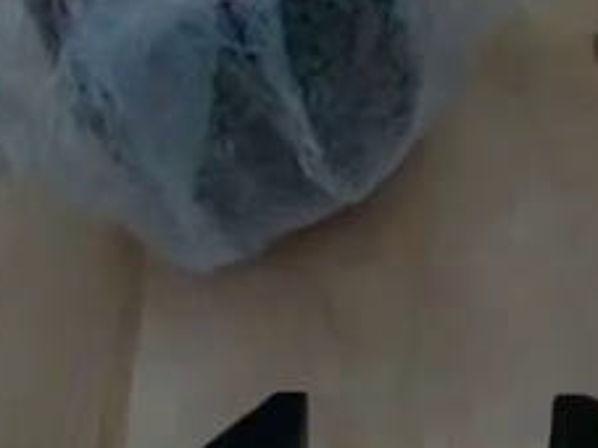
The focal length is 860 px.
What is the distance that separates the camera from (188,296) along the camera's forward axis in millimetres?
274

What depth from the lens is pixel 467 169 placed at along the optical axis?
0.276 m

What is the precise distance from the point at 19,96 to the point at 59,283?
0.090 meters

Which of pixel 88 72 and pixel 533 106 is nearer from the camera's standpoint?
pixel 88 72

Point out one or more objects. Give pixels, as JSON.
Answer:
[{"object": "clear bubble-wrapped dark mug", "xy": [212, 61]}]

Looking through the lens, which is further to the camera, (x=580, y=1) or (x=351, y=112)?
(x=580, y=1)

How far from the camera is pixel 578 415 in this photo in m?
0.096

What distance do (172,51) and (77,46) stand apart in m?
0.022

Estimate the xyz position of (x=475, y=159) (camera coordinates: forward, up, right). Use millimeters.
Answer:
(277, 21, 58)

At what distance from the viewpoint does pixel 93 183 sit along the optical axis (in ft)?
0.730

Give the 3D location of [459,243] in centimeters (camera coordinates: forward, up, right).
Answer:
(26.3, -0.6, 5.0)

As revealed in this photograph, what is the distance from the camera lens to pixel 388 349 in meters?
0.250

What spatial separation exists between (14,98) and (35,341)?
93 millimetres

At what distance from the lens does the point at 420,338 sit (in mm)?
250

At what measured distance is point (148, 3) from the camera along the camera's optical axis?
183 mm

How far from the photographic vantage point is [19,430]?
26.2cm

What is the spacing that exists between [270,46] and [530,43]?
5.41 inches

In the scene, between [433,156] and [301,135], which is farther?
[433,156]
